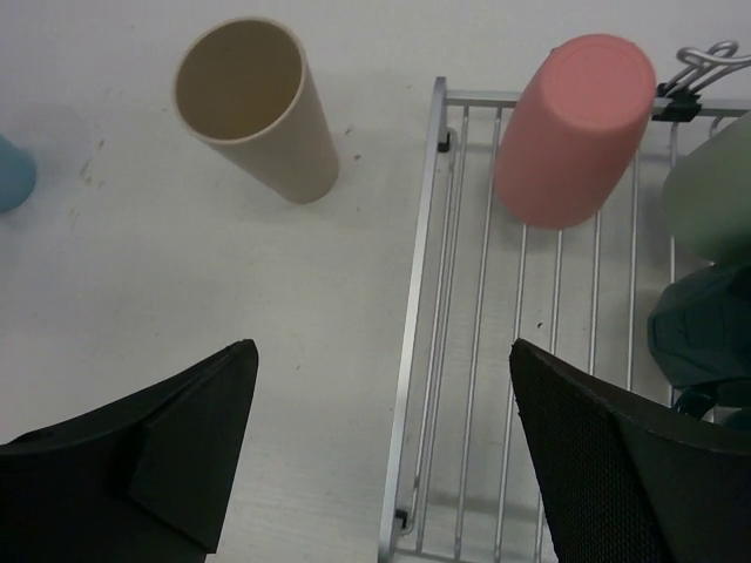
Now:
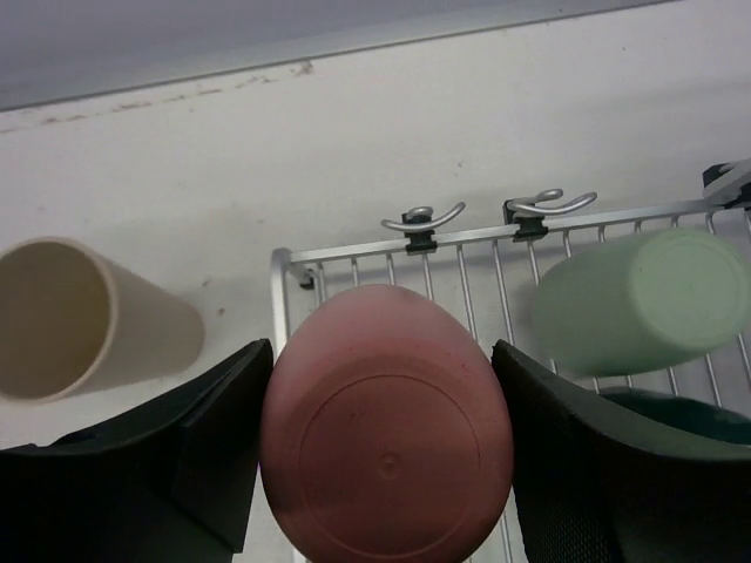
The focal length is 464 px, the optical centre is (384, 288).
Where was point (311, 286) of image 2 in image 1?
[446, 147]
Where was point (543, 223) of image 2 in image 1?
[698, 100]
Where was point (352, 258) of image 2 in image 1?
[499, 108]
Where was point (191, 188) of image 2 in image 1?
[352, 48]
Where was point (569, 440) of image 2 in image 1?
on the gripper
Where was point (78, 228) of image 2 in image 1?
hidden
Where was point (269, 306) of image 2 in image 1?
[400, 160]
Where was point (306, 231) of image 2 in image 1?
hidden
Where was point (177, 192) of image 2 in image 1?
[339, 50]
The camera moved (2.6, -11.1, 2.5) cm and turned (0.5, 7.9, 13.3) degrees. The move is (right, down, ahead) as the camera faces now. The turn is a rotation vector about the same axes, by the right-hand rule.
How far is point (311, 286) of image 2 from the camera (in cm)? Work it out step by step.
Same point in image 1: (446, 147)
Lens distortion: small
Without the rotation = (446, 147) rotated by (-0.5, -7.9, -13.3) degrees = (349, 149)
Shift in y = 149 - 286 = -137 px
Pixels from centre = 149 - 288 = -139 px
Depth = (focal length × move down - pixels from centre × move ahead) / shift = (464 × (-11.1) - (-139) × 2.5) / (-137) = (-5150.4 - (-347.5)) / (-137) = -4802.9 / (-137) = 35.1 cm
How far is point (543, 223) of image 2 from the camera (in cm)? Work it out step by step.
Same point in image 1: (698, 100)
Lens distortion: small
Without the rotation = (698, 100) rotated by (-0.5, -7.9, -13.3) degrees = (566, 63)
Shift in y = 63 - 223 = -160 px
Pixels from centre = 63 - 288 = -225 px
Depth = (focal length × move down - pixels from centre × move ahead) / shift = (464 × (-11.1) - (-225) × 2.5) / (-160) = (-5150.4 - (-562.5)) / (-160) = -4587.9 / (-160) = 28.7 cm
